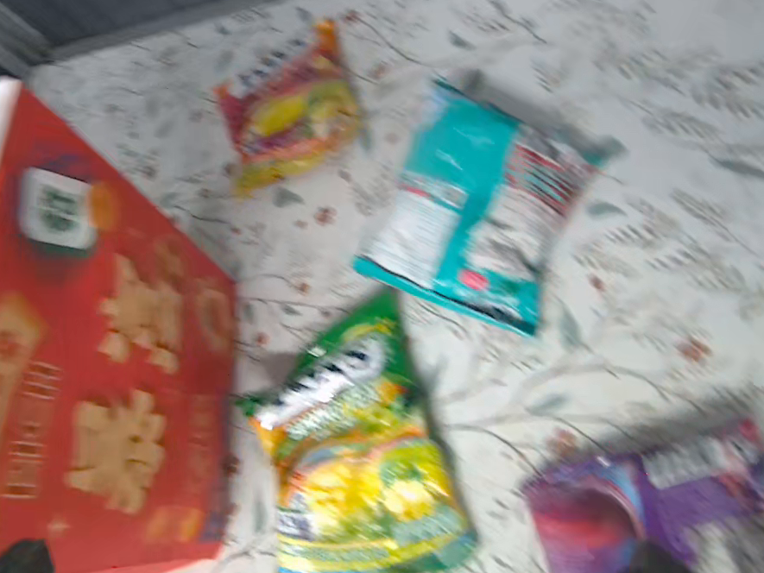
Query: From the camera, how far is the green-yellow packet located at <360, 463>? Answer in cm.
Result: about 37.3 centimeters
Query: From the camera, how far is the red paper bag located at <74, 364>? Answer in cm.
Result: about 29.6 centimeters
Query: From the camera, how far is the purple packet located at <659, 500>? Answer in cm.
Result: about 28.7 centimeters
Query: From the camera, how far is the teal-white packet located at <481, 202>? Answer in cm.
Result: about 39.6 centimeters
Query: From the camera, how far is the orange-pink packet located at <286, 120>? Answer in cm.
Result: about 49.9 centimeters
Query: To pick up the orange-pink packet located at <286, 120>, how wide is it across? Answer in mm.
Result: about 119 millimeters
